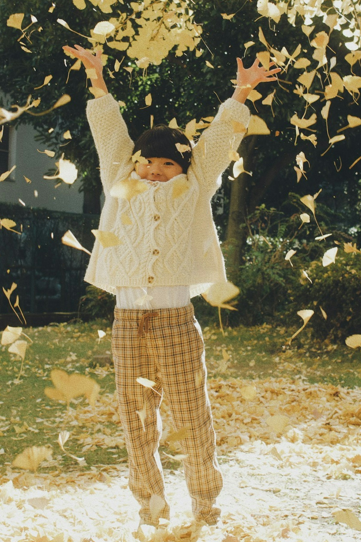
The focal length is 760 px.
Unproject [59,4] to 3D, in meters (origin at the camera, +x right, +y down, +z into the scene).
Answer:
(-1.82, -4.00, 11.10)

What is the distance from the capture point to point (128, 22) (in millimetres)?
5184

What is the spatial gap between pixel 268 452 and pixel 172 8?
9.86 feet

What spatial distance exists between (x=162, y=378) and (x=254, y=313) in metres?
7.02

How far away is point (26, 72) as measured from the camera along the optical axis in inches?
487

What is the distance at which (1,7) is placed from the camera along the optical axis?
12.2 metres

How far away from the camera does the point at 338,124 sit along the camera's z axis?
480 inches

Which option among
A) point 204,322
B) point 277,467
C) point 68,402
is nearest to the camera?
point 68,402

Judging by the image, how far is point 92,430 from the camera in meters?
5.13

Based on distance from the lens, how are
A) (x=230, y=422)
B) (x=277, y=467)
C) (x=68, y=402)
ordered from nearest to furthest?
1. (x=68, y=402)
2. (x=277, y=467)
3. (x=230, y=422)

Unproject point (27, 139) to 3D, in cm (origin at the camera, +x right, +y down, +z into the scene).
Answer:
(-320, -276, 1566)

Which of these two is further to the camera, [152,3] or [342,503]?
[152,3]

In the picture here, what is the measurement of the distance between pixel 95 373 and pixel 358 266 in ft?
10.0

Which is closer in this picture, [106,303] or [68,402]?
[68,402]

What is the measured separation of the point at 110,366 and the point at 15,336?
14.6 ft

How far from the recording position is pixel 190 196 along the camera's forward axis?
2.94 metres

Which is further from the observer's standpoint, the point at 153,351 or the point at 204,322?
the point at 204,322

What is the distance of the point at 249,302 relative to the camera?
32.3 feet

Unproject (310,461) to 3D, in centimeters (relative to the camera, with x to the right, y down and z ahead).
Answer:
(71, 104, 429)

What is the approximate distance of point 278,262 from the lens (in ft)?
31.5

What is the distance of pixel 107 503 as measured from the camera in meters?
3.58

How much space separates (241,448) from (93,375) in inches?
111

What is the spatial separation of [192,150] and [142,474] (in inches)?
50.1
